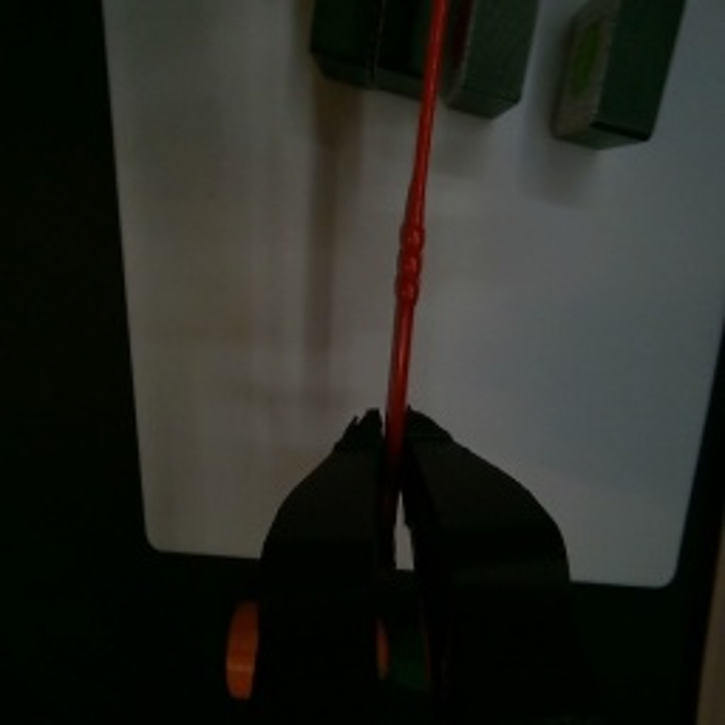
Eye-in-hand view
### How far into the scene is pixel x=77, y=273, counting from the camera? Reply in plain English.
Pixel x=77, y=273 is at a depth of 188 millimetres.

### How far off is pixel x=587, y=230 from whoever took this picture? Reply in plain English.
From where the picture was taken, pixel x=587, y=230 is about 179 millimetres away.

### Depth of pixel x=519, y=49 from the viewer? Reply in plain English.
Along the camera's viewing axis, pixel x=519, y=49 is 138 millimetres out.

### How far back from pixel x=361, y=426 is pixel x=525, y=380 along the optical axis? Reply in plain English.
The additional distance from the camera to pixel x=525, y=380, beyond pixel x=361, y=426, is 77 millimetres.

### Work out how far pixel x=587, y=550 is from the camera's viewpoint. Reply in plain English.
Relative to the camera, pixel x=587, y=550 sits at a depth of 211 millimetres.

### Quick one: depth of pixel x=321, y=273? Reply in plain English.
The distance from the camera to pixel x=321, y=273 is 185 millimetres.

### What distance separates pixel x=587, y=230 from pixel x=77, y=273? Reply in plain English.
Measured in 3D, the distance from pixel x=587, y=230 to pixel x=77, y=273 is 214 millimetres.

